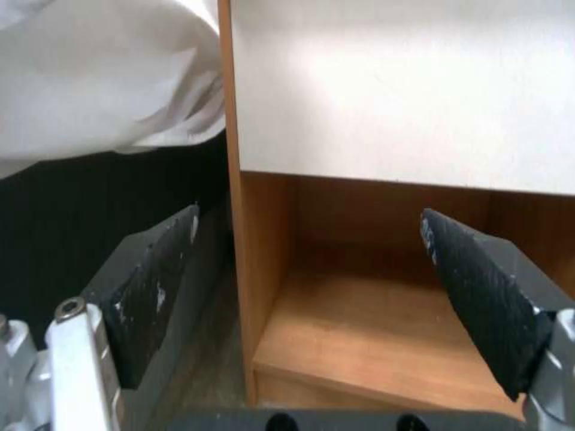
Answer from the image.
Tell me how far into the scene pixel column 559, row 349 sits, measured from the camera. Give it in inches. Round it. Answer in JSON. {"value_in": 3}
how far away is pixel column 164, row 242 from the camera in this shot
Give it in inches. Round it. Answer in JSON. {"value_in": 4}
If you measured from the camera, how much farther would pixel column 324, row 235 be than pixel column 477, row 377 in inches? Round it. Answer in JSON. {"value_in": 11}
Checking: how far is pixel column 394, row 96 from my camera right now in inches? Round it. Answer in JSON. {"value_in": 10}
